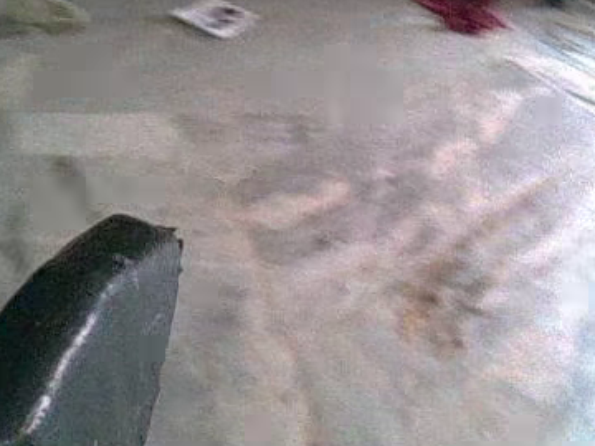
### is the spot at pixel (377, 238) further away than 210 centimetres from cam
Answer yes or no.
no

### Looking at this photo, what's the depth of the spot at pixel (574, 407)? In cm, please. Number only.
91.8

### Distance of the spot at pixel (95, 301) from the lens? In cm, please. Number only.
7.3

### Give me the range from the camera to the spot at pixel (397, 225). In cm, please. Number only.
110.8

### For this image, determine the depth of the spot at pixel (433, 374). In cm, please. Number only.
93.2

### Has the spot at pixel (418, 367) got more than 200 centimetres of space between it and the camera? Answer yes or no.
no

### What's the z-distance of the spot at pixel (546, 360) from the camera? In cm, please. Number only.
96.2

